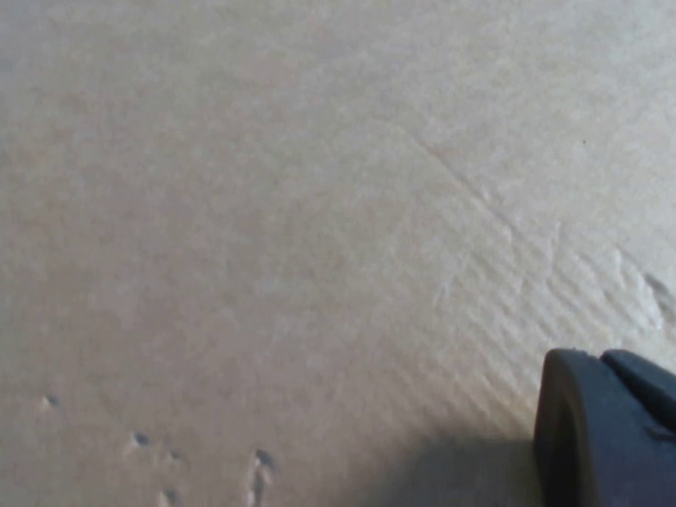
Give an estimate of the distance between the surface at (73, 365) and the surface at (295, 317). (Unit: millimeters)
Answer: 42 millimeters
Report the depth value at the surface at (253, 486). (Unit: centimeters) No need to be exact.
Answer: 12 centimeters
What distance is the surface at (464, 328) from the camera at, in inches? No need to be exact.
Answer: 5 inches
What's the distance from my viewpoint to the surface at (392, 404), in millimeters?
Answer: 126 millimeters
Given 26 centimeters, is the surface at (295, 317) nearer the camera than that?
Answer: yep
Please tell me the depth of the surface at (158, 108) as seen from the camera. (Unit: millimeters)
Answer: 154 millimeters
